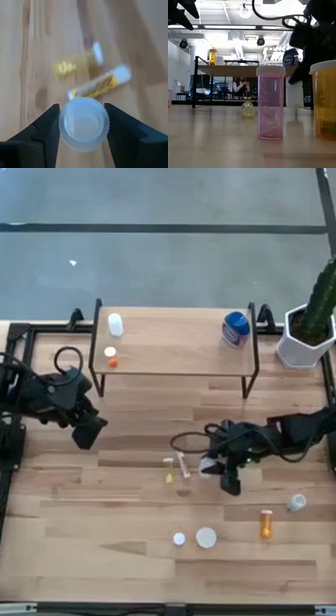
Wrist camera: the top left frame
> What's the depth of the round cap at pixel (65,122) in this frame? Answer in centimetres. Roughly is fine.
roughly 9 centimetres
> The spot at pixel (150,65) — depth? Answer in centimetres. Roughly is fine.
roughly 19 centimetres
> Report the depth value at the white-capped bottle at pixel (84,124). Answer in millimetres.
roughly 90 millimetres
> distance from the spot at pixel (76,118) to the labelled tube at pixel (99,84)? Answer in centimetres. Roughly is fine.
roughly 9 centimetres
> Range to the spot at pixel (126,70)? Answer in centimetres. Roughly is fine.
roughly 17 centimetres
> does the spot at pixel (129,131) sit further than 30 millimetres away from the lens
yes
